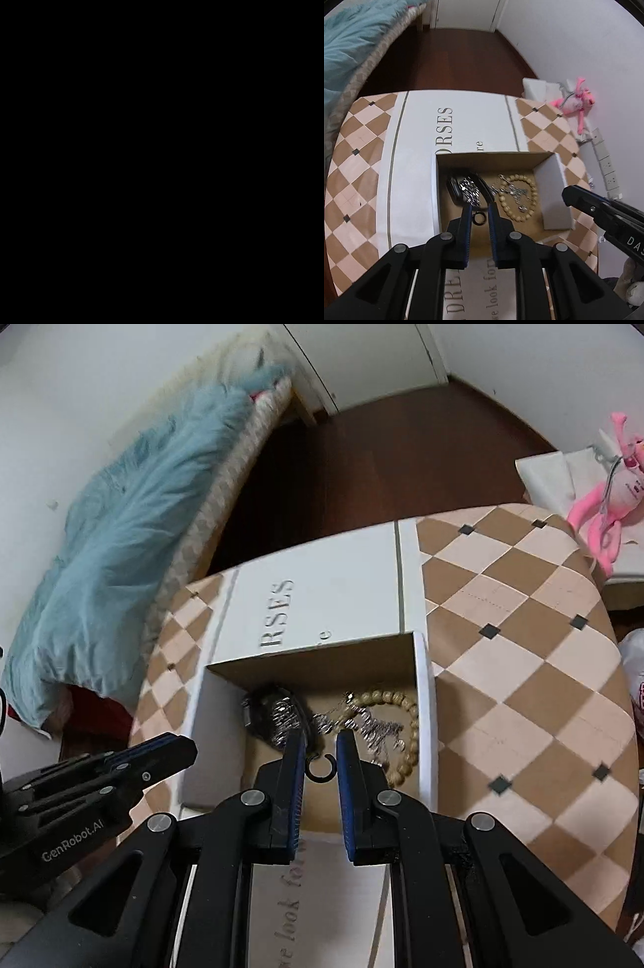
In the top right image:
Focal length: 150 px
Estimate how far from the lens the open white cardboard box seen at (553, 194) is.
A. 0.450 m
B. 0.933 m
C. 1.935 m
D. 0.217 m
D
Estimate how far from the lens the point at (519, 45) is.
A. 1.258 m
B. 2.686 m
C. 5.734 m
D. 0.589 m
A
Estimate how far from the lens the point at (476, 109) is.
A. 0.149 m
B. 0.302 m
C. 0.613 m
B
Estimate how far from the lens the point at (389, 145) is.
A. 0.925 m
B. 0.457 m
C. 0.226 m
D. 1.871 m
C
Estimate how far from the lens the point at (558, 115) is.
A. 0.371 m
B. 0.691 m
A
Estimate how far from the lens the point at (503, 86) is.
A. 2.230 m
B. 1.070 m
B
